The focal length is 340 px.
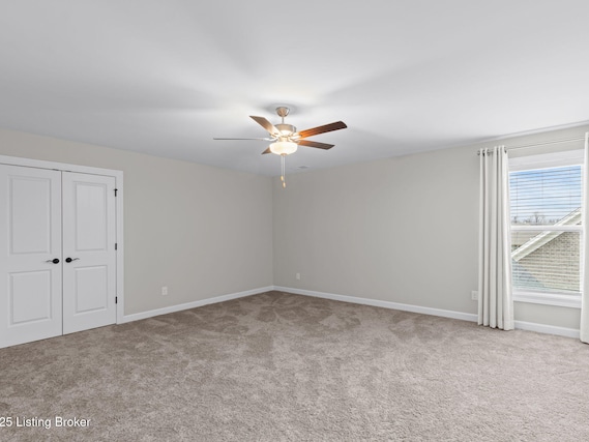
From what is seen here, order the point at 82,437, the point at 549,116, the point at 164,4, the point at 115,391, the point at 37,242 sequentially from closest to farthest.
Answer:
the point at 164,4 < the point at 82,437 < the point at 115,391 < the point at 549,116 < the point at 37,242

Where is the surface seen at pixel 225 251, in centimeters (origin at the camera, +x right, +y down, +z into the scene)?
(-127, 55, 631)

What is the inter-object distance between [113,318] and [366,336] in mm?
3484

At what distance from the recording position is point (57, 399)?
8.88 ft

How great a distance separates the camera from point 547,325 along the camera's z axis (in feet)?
13.4

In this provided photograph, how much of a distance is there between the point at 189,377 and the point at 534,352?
345 centimetres

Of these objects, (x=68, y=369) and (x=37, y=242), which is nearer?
(x=68, y=369)

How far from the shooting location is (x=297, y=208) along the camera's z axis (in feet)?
22.2

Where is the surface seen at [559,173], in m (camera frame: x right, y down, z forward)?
(3.29, -0.59, 4.13)

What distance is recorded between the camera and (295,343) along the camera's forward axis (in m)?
3.91

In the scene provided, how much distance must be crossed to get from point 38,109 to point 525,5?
3967 mm

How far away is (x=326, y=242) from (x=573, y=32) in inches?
186

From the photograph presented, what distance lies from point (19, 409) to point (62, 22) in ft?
8.74

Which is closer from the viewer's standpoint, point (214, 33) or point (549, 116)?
point (214, 33)

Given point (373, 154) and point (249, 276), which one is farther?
point (249, 276)

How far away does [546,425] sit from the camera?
220 centimetres

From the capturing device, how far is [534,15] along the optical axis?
1.87 m

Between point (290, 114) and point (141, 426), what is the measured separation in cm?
286

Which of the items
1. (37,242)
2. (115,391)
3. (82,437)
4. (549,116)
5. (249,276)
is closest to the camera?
(82,437)

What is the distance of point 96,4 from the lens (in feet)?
5.97

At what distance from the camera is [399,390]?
271 cm

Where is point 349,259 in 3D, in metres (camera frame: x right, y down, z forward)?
(0.98, 0.68, 6.03)

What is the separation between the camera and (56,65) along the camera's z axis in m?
2.45
